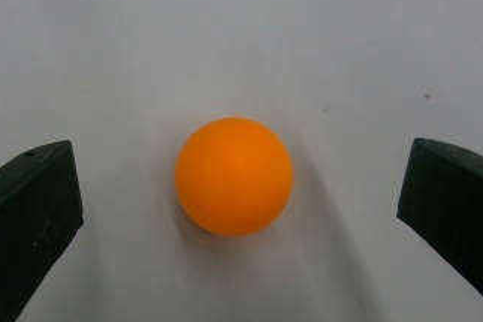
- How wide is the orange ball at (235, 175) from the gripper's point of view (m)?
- around 0.039 m
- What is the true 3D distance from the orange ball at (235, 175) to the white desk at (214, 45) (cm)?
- around 7.8 cm
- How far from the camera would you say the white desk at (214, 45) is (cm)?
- around 15.2 cm
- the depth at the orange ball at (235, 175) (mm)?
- around 100 mm
